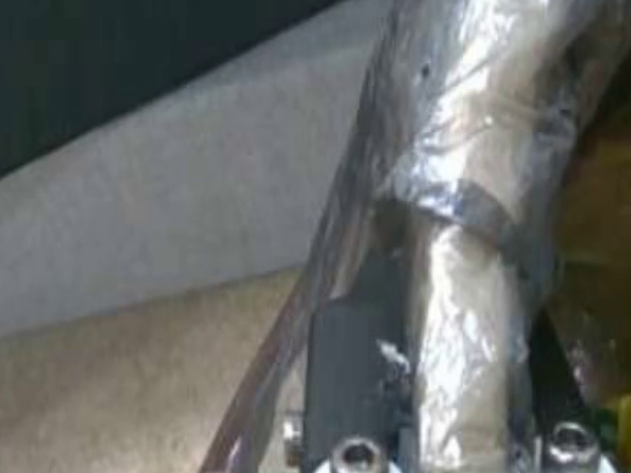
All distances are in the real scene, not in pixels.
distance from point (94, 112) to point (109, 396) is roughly 18.0 centimeters
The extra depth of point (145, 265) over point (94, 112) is 11.6 centimeters.
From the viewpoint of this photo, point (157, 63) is 44.1 centimeters away.
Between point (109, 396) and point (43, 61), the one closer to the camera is point (43, 61).
